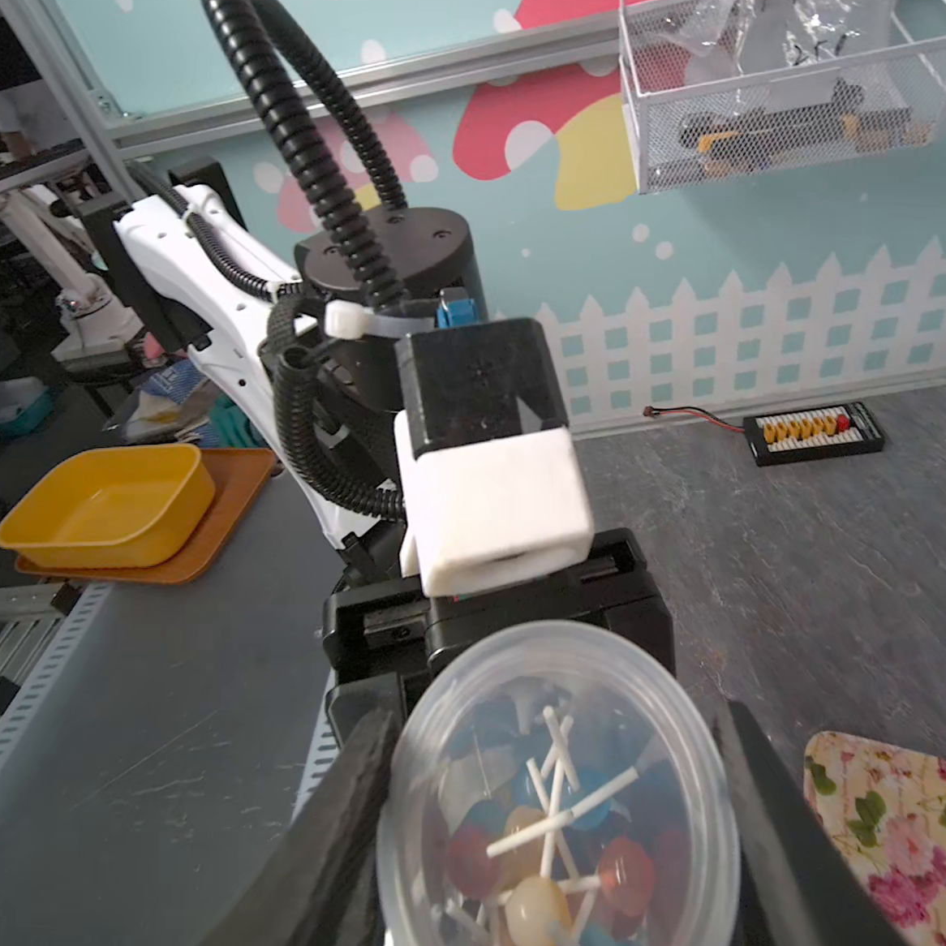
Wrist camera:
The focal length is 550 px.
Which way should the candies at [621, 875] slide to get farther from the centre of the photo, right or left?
right

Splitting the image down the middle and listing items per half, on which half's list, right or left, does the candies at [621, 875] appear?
right

